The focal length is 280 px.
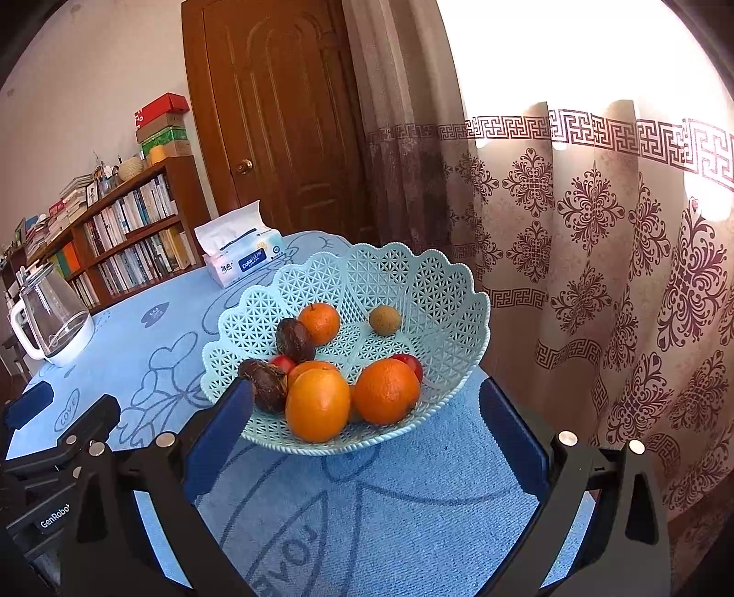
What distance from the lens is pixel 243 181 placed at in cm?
118.8

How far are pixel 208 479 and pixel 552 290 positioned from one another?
49.2cm

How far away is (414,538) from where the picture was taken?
10.5 centimetres

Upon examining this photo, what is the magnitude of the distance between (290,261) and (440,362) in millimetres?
315

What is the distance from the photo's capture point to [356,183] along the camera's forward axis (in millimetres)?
1257

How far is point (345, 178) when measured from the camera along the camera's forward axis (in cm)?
124.0

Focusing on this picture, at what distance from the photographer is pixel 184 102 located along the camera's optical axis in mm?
897

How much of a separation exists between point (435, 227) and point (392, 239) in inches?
7.19

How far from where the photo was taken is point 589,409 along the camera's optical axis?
1.196ft

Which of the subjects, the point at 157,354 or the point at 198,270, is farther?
the point at 198,270

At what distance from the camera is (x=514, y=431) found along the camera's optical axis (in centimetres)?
7.5

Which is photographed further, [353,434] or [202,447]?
[353,434]

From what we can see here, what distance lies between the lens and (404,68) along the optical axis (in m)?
0.654

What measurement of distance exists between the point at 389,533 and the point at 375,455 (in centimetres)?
5.3

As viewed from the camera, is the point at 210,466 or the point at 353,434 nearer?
the point at 210,466

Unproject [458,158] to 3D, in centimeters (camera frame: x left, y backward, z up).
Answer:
(-28.9, -75.1, 43.7)

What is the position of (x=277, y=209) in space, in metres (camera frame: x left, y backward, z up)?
(0.422, -1.278, 0.444)

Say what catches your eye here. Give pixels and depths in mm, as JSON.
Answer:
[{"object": "pale green lattice basket", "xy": [413, 285], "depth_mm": 262}, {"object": "small brown fruit", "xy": [384, 319], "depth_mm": 239}, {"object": "curtain", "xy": [597, 253], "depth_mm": 339}]
